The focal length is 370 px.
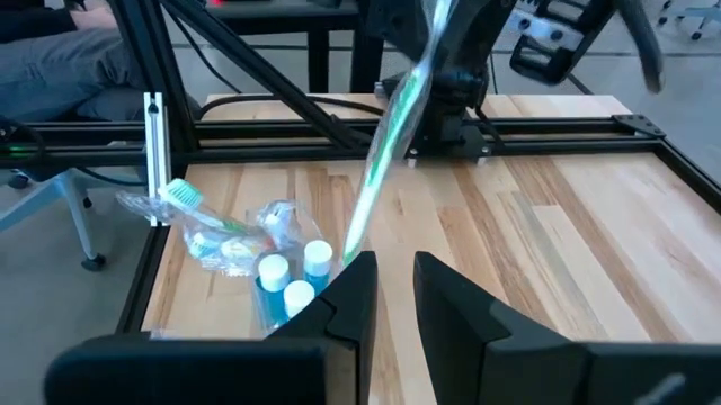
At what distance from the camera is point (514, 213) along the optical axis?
477 mm

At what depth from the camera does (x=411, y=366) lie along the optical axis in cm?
33.1

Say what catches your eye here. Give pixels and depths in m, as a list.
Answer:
- brush (388,134): 0.172 m

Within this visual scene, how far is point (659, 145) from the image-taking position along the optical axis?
592 mm

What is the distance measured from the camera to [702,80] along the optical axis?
294.7 centimetres

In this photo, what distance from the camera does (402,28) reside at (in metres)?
0.190

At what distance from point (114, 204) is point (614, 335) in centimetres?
169.4

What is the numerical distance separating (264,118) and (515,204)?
392mm

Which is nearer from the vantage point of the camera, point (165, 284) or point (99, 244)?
point (165, 284)

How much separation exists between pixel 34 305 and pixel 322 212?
1.293 meters

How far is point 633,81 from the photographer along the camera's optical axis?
9.441 ft

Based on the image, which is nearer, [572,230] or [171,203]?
[171,203]

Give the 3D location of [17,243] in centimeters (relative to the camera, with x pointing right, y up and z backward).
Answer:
(-126.3, -14.7, -133.4)

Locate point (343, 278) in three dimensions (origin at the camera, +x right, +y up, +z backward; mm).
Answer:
(-4, -17, -84)

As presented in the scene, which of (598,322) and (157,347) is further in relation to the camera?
(598,322)

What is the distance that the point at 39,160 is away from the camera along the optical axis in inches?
18.32

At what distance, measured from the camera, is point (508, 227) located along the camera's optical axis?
1.506 ft

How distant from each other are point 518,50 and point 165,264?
38.0 centimetres
